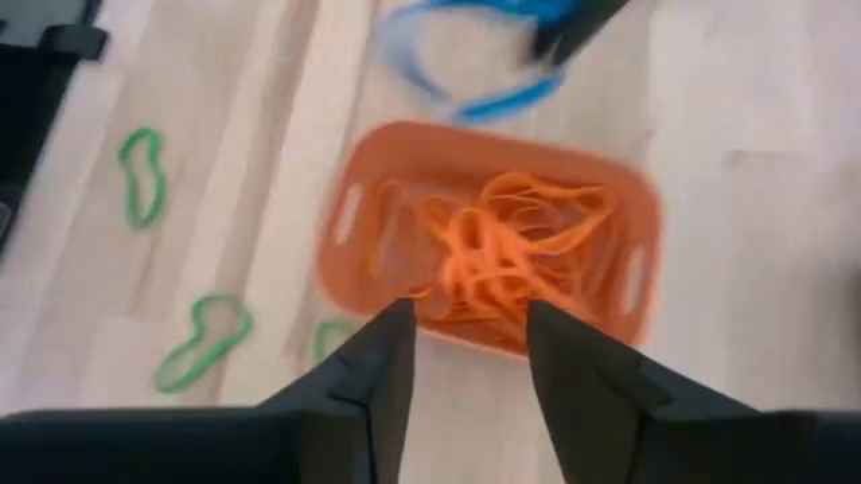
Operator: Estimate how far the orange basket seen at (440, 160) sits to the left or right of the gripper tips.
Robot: left 0.6 cm
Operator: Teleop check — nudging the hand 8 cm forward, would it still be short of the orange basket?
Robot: yep
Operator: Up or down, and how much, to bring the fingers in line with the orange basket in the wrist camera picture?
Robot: up 1.4 cm
